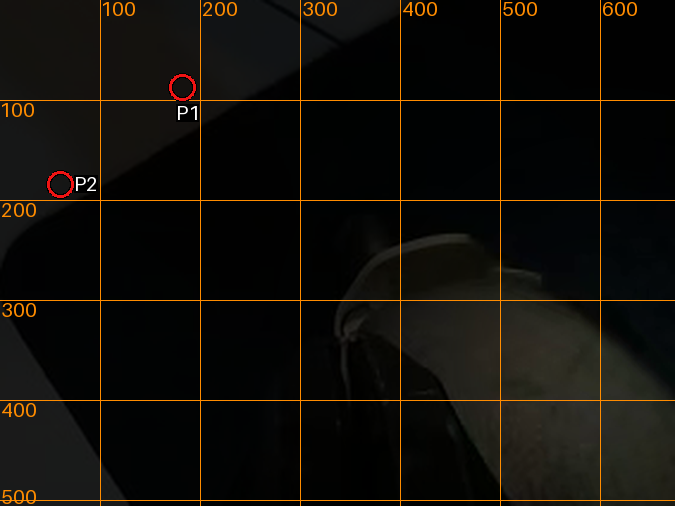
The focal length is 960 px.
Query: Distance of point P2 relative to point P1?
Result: 95mm
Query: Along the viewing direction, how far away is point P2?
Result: 571mm
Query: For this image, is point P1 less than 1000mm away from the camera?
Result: yes
